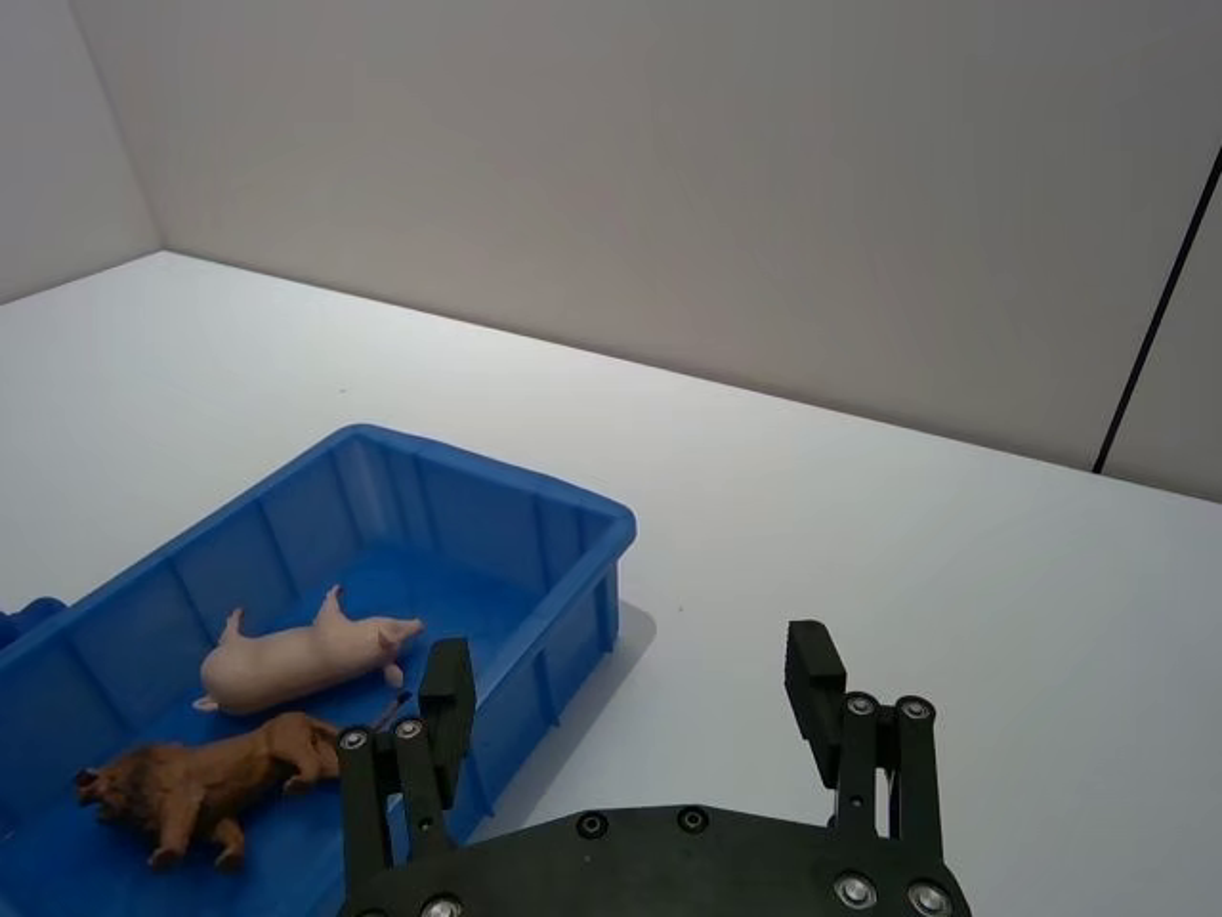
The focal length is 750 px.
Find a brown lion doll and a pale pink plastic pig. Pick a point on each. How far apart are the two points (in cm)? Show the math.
Brown lion doll: pixel (184, 793), depth ≈ 27.4 cm
Pale pink plastic pig: pixel (252, 673), depth ≈ 31.9 cm
Offset across the image ≈ 3.2 cm
Depth offset = 31.9 - 27.4 = 4.5 cm
Total distance = √(offset across the image² + depth offset²) = √(3.2² + 4.5²) = 5.5 cm
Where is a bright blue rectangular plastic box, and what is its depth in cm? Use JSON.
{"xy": [485, 549], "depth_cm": 38.9}
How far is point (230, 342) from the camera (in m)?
0.66
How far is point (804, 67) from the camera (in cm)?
42.7
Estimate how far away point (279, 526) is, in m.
0.37
